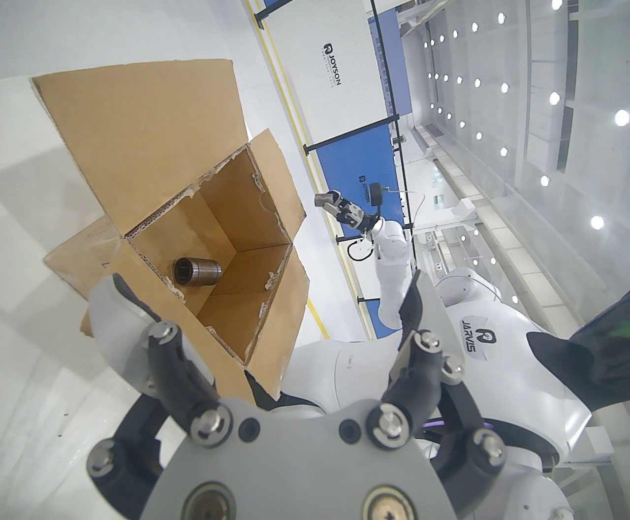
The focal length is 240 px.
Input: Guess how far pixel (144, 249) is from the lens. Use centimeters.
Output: Maybe 37.0 centimeters.
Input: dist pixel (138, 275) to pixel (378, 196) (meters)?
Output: Approximately 0.558 meters.
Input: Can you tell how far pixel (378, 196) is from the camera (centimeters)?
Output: The camera is 60.3 centimeters from pixel (378, 196).
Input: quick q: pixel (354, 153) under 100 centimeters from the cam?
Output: no
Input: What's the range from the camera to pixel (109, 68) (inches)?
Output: Pixel (109, 68) sits about 6.3 inches away.
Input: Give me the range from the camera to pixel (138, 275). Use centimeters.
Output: Maybe 20.2 centimeters.
